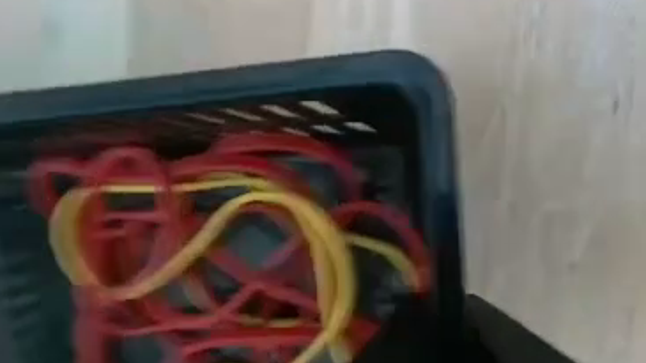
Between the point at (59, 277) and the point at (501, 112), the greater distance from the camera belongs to the point at (59, 277).
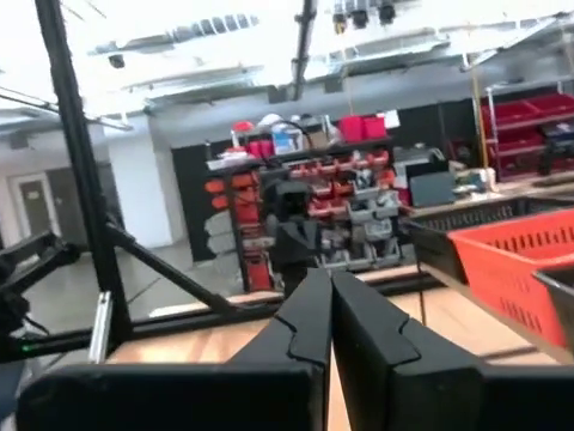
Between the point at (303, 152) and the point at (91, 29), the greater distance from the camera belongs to the point at (91, 29).
